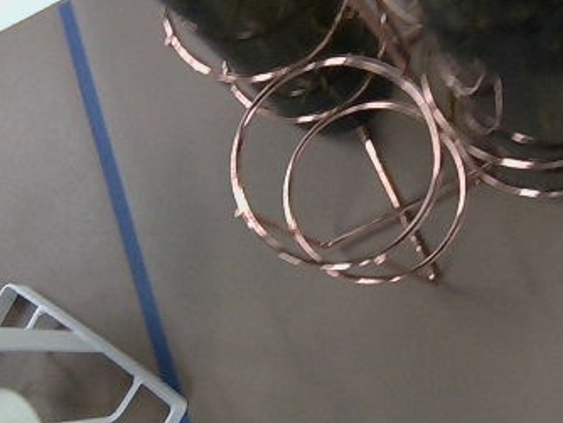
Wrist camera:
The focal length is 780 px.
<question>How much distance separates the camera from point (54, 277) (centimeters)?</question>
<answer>45.2</answer>
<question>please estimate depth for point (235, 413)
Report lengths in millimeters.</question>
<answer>410</answer>
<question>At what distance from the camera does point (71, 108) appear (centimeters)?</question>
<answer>46.1</answer>
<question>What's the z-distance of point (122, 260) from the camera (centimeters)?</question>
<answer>44.0</answer>
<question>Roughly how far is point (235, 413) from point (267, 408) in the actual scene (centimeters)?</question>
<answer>1.8</answer>
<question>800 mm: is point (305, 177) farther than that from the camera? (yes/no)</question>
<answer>no</answer>
